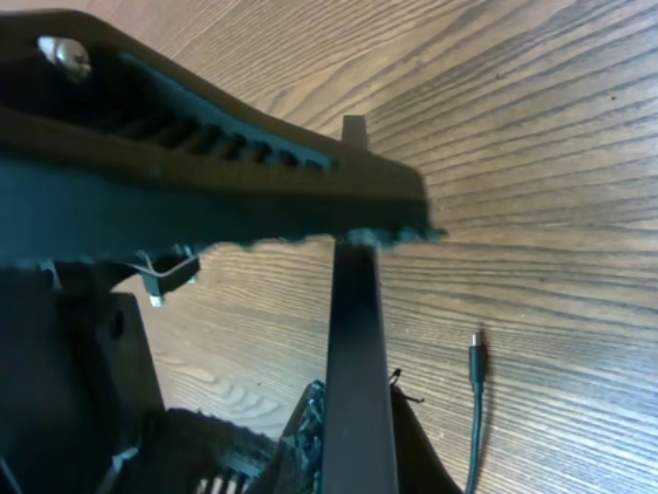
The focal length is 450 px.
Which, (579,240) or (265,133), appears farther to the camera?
(579,240)

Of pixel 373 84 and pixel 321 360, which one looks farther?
pixel 321 360

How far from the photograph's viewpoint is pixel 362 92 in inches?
11.84

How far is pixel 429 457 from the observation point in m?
0.062

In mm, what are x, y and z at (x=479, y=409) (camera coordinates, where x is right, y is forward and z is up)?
(85, 246, -92)

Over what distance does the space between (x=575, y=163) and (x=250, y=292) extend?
1.085 ft

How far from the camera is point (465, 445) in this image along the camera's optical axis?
271mm

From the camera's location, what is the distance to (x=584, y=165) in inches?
7.76

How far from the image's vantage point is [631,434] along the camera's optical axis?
0.196 meters

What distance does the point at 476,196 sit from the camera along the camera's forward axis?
0.244 metres

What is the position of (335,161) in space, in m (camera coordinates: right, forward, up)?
(0.001, 0.073, 0.014)

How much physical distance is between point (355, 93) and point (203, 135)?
24.5cm

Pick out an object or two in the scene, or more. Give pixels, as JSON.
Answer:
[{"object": "phone", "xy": [359, 358]}]

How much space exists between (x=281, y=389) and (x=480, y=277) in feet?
0.832

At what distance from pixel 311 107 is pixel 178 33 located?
10.27 inches

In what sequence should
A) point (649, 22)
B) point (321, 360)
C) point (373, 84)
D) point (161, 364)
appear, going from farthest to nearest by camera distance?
1. point (161, 364)
2. point (321, 360)
3. point (373, 84)
4. point (649, 22)

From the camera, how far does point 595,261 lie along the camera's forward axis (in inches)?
7.82

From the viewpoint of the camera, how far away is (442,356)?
27.6 cm
